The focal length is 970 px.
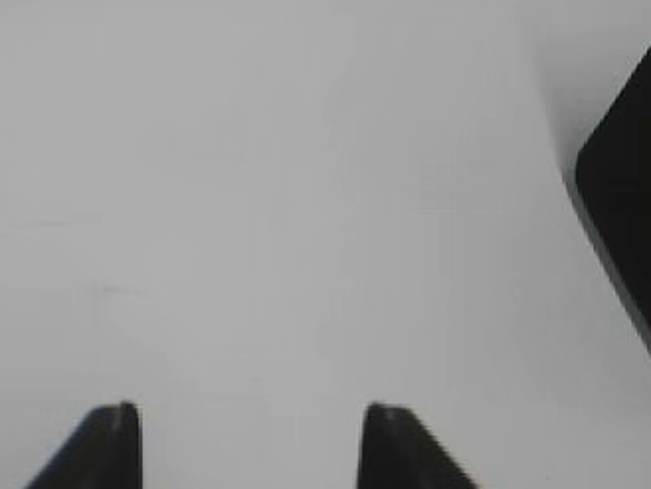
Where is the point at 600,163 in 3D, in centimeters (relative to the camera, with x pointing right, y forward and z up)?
(10.7, 39.3, 3.2)

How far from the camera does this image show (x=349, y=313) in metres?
0.361

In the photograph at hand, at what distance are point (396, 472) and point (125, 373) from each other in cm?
24.9

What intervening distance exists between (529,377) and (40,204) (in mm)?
197

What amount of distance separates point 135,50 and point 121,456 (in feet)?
1.209

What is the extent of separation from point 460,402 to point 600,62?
0.663ft

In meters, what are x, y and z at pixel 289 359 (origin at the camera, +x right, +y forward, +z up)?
(-0.013, 0.346, -0.041)

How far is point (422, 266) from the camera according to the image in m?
0.378

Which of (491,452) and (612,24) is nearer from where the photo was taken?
(491,452)

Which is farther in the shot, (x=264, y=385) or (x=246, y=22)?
(x=246, y=22)

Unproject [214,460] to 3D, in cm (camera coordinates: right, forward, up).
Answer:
(-3.7, 31.9, -7.1)

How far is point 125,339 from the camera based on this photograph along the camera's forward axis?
0.345m

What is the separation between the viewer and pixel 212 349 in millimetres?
346

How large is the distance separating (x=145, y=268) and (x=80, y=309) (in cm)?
3.0

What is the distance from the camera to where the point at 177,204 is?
0.387m

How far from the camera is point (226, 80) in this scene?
0.438 metres

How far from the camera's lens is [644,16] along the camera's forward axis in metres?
0.489

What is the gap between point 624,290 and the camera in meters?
0.382

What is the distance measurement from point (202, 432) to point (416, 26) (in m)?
0.239

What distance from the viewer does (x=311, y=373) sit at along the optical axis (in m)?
0.344
